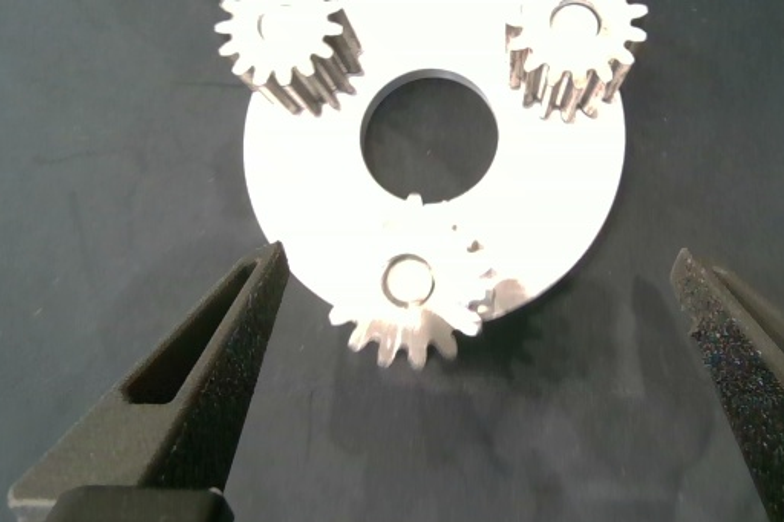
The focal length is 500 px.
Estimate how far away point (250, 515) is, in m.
0.18
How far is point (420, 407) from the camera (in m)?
0.18
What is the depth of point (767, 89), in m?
0.18
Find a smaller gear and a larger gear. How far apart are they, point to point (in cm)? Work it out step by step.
Smaller gear: pixel (291, 48), depth ~ 15.7 cm
Larger gear: pixel (570, 35), depth ~ 14.9 cm
Offset in the image plane ~ 8.6 cm
Depth offset = 15.7 - 14.9 = 0.8 cm
Straight-line distance = sqrt(offset in the image plane**2 + depth offset**2) = sqrt(8.6**2 + 0.8**2) = 8.6 cm
